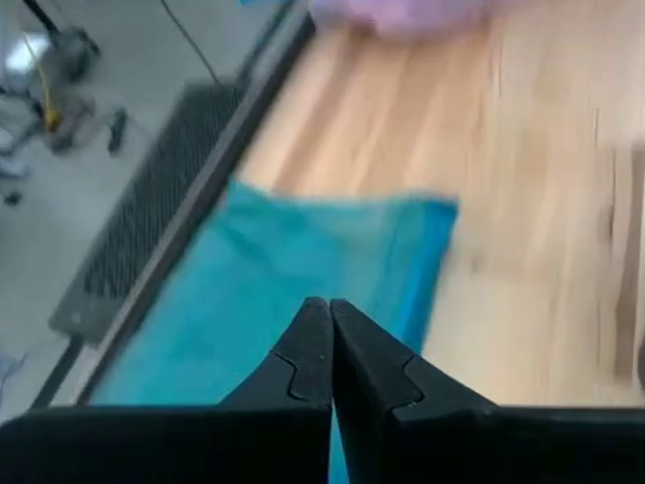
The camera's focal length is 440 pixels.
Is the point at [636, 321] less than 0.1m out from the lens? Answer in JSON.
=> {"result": false}
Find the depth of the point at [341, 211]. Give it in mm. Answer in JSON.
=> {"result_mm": 370}
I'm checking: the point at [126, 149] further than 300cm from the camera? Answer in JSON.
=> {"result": false}
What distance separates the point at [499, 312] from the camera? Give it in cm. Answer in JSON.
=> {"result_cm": 31.7}
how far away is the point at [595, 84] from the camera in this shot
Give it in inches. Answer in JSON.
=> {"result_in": 15.9}
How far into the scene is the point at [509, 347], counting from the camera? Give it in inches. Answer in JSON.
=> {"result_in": 11.9}
